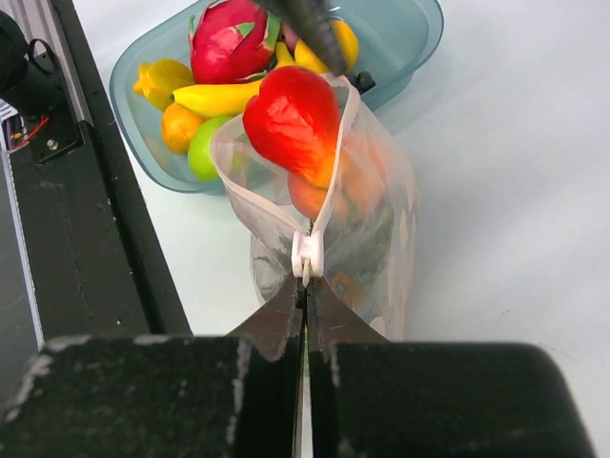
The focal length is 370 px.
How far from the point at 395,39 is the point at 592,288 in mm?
349

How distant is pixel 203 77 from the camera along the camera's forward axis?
44.3 centimetres

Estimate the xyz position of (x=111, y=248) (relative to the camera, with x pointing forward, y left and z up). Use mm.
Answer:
(447, 238, -24)

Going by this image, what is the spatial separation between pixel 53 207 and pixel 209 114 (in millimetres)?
257

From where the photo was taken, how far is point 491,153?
0.418m

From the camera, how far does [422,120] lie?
44.5cm

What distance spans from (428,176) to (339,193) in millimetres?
276

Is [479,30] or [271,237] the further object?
[479,30]

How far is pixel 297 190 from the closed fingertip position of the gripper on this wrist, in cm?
5.7

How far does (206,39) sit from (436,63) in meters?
0.283

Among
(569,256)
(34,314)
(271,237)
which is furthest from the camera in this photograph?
(34,314)

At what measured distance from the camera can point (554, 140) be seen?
41.1 centimetres

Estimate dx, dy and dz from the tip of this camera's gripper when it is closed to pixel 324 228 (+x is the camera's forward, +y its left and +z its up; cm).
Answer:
(-0.3, -0.7, 1.7)

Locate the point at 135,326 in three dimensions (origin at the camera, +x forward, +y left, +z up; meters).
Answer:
(0.407, 0.190, -0.108)

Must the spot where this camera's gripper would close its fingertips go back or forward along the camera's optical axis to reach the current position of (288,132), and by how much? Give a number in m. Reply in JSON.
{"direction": "forward", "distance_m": 0.040}

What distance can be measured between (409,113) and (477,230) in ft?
0.539

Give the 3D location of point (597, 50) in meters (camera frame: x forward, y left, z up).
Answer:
(0.440, -0.344, 0.212)

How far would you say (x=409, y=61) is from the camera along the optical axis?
43.3 cm

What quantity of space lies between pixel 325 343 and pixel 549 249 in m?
0.381

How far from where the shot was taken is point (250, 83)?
451 millimetres

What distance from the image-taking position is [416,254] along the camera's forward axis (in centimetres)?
39.1

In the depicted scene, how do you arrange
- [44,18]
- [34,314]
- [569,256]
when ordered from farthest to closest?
[44,18] > [34,314] > [569,256]

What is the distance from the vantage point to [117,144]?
0.519 m

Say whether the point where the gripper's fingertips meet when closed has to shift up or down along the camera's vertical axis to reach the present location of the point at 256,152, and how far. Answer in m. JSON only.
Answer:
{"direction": "up", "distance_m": 0.059}

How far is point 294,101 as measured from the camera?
0.189 m

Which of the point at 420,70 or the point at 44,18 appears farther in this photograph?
the point at 44,18

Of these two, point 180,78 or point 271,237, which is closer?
point 271,237
